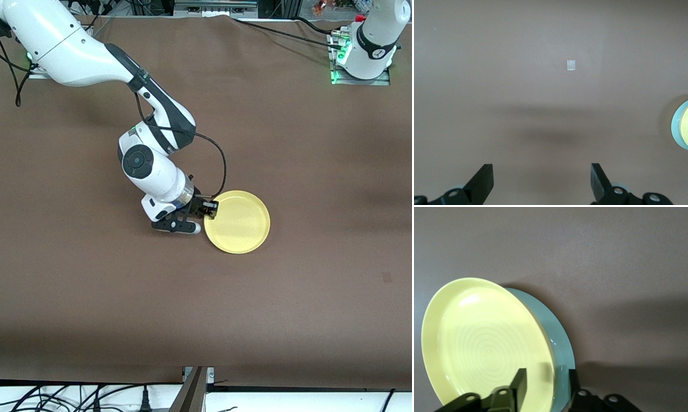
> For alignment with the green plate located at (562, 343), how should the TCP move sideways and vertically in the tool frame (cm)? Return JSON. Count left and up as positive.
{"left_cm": -1.4, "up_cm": 2.9}
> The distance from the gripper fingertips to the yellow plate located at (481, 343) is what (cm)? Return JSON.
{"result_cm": 10.8}
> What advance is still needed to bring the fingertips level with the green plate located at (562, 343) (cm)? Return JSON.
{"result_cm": 2.3}
